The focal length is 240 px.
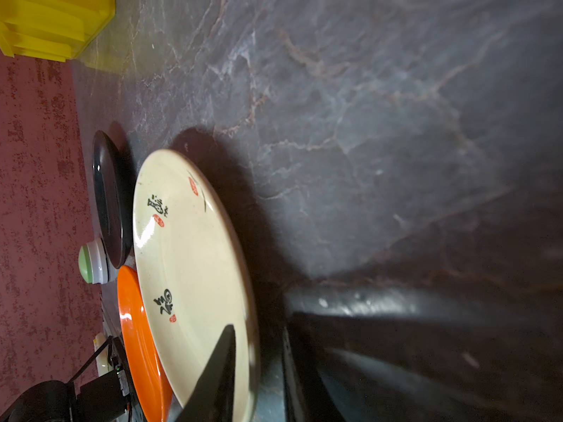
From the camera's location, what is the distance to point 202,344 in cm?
15.3

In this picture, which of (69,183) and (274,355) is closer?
(274,355)

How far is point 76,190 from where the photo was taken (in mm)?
529

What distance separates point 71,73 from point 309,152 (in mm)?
718

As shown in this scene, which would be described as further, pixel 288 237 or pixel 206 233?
pixel 206 233

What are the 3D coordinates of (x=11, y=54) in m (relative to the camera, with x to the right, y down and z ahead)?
(-0.440, -0.240, 0.333)

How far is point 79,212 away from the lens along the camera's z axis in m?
0.536

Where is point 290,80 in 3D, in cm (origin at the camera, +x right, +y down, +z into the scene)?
(0.3, -4.2, 8.2)

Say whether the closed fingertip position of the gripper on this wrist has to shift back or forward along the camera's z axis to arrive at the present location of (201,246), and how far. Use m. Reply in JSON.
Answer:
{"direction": "forward", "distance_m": 0.041}

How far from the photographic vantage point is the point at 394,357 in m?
0.071

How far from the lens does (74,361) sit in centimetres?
55.3

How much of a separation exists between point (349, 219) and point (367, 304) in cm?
2.4

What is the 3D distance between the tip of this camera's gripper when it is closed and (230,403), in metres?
0.020

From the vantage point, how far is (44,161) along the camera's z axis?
482 millimetres

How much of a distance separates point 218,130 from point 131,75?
0.501 ft

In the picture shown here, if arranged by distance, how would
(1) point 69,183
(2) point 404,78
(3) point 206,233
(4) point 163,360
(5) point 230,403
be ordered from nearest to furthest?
(2) point 404,78
(5) point 230,403
(3) point 206,233
(4) point 163,360
(1) point 69,183

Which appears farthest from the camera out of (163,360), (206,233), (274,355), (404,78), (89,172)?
(89,172)

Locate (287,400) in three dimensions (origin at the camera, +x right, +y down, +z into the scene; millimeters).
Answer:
(1, 56, 78)

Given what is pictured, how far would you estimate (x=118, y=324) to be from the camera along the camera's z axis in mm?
422

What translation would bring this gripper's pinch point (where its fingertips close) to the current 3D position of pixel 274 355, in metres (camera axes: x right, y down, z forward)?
(0.008, 0.012, 0.013)

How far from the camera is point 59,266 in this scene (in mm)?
515

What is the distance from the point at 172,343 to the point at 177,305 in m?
0.025

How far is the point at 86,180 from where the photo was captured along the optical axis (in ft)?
1.771

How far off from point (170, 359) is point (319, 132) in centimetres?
18.0

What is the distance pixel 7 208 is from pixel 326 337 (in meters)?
0.701

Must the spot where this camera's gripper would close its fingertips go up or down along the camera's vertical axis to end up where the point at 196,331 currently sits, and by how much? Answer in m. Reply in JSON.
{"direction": "down", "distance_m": 0.028}

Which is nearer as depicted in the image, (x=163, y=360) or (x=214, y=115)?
(x=214, y=115)
